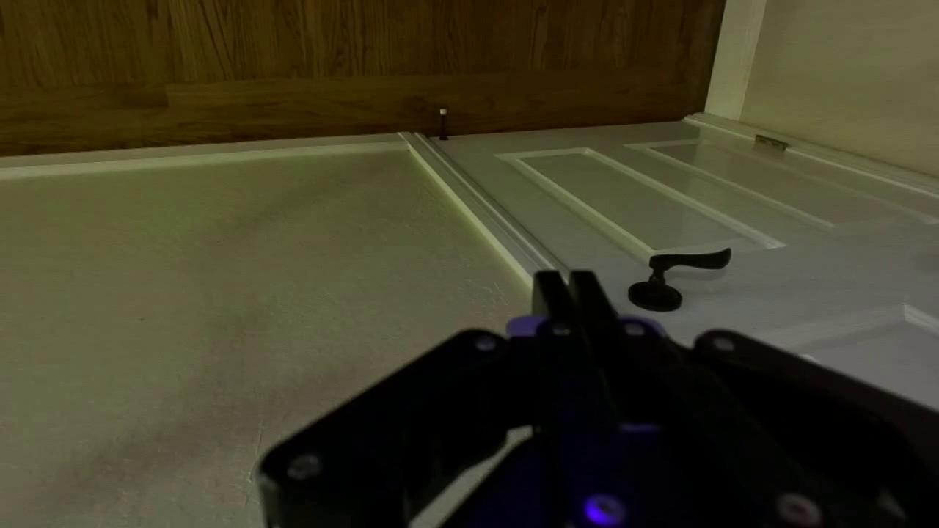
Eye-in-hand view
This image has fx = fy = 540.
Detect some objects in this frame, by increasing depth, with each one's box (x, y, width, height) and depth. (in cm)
1. black door handle: [629, 248, 102, 64], 66.5 cm
2. white panel door: [436, 122, 503, 286], 77.0 cm

